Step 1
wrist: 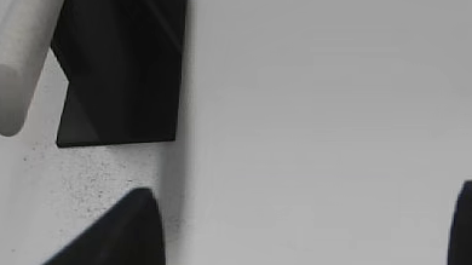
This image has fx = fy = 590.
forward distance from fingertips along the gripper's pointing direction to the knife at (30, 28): 0.157 meters
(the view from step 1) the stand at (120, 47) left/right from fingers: Left by 0.116 meters
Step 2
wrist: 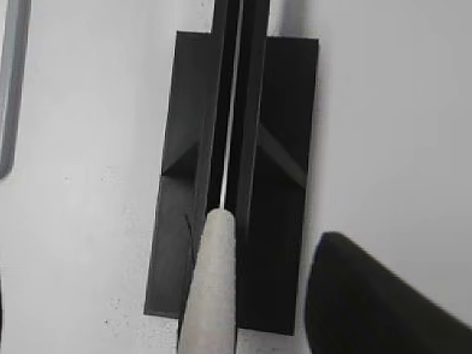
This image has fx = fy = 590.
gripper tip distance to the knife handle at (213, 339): 0.062 meters
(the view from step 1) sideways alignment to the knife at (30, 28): Left by 0.119 meters
